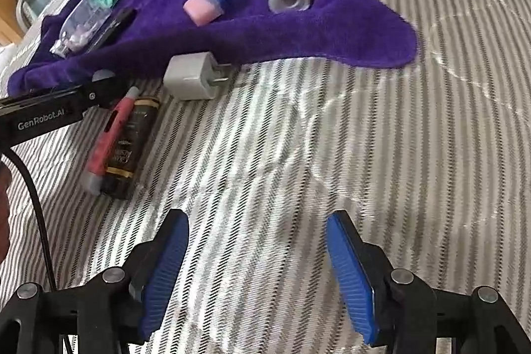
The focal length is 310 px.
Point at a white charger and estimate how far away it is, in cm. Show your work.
Position in the image: (192, 76)
Endpoints: (196, 53), (198, 99)
Span in pixels = √((198 − 196)² + (99 − 53)²) = 46 px
Actual span ≈ 3.1 cm
Distance from the camera = focal length × actual span ÷ span in pixels = 310 × 3.1 ÷ 46 = 20.9 cm
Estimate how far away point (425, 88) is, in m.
0.166
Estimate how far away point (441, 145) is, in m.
0.148
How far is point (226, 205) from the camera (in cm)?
16.9
